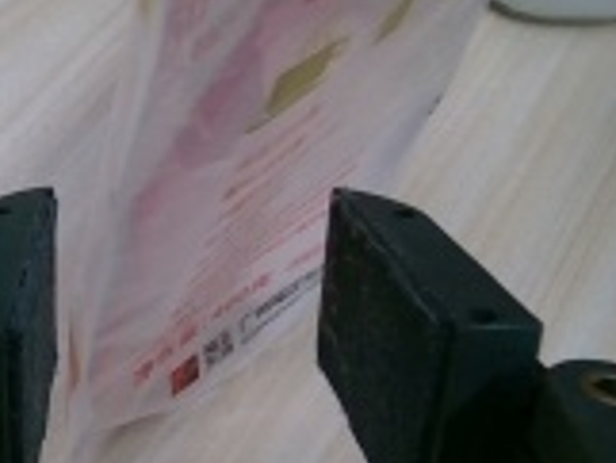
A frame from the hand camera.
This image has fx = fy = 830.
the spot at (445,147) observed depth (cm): 26
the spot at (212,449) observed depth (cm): 19
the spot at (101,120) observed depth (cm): 23
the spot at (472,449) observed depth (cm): 9
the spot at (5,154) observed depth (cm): 22
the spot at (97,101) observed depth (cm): 24
